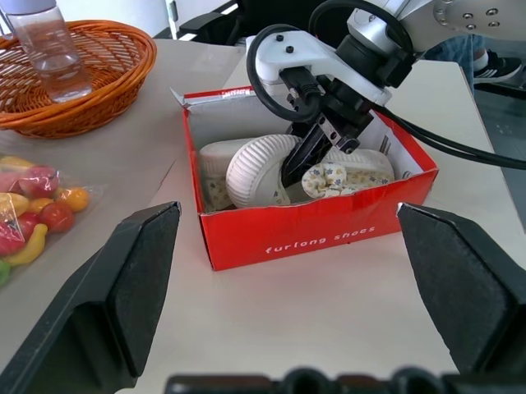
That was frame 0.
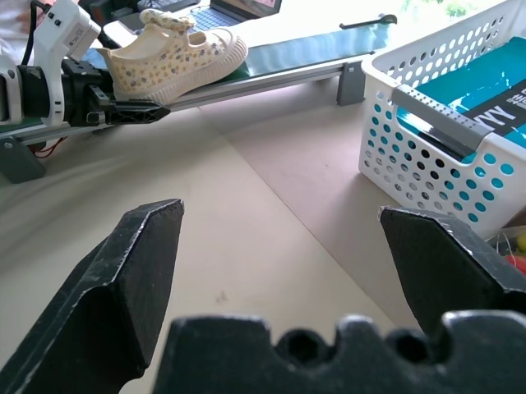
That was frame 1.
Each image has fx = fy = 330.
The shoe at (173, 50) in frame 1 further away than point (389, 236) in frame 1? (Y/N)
Y.

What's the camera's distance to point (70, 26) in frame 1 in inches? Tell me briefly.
It's 11.1 in away.

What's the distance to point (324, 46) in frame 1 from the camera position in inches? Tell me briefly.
I'd estimate 18.1 in.

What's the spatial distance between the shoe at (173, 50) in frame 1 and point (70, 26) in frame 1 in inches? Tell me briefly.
Just about 4.1 in.

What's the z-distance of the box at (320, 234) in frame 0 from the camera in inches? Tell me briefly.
It's 10.6 in away.

